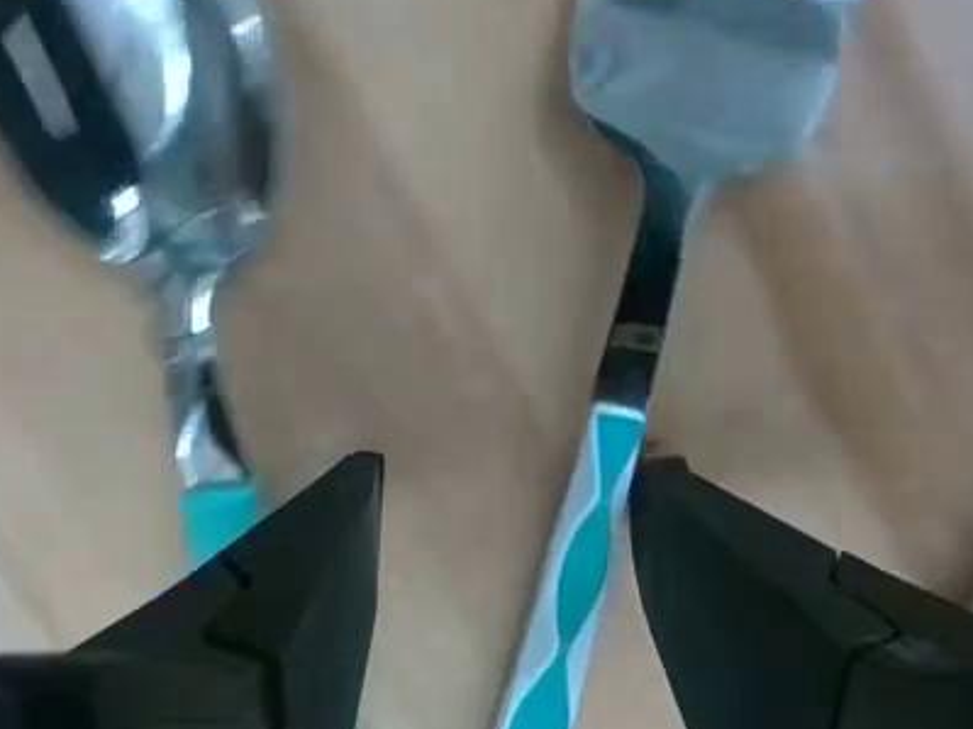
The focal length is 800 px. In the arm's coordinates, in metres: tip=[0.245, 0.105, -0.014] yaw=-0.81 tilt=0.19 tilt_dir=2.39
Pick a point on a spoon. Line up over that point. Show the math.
Spoon: at (98, 74)
Going straight down, the gripper lands at: (522, 501)
Offset right in the image ≈ -0.049 m
Offset up in the image ≈ 0.055 m
Image right, in the arm's axes = (cos(yaw), sin(yaw)) = (cos(-0.81), sin(-0.81)) = (0.689, -0.724)
Image up, in the arm's axes = (-sin(yaw), cos(yaw)) = (0.724, 0.689)
Move = offset right × image right + offset up × image up = -0.049 × (0.689, -0.724) + 0.055 × (0.724, 0.689) = (0.006, 0.073) m
Target = tip + move = (0.245, 0.105) + (0.006, 0.073) = (0.251, 0.178) m
Length of the move = √(0.006² + 0.073²) = 0.073 m
Lined up to begin with (within 0.02 m)? 0.073 ≥ 0.02, so no
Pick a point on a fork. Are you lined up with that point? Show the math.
Fork: at (696, 49)
Going straight down, the gripper lands at: (522, 501)
Offset right in the image ≈ 0.016 m
Offset up in the image ≈ 0.058 m
Image right, in the arm's axes = (cos(yaw), sin(yaw)) = (cos(-0.81), sin(-0.81)) = (0.689, -0.724)
Image up, in the arm's axes = (-sin(yaw), cos(yaw)) = (0.724, 0.689)
Move = offset right × image right + offset up × image up = 0.016 × (0.689, -0.724) + 0.058 × (0.724, 0.689) = (0.053, 0.028) m
Target = tip + move = (0.245, 0.105) + (0.053, 0.028) = (0.298, 0.133) m
Length of the move = √(0.053² + 0.028²) = 0.060 m
Lined up (within 0.02 m)? 0.060 ≥ 0.02, so no
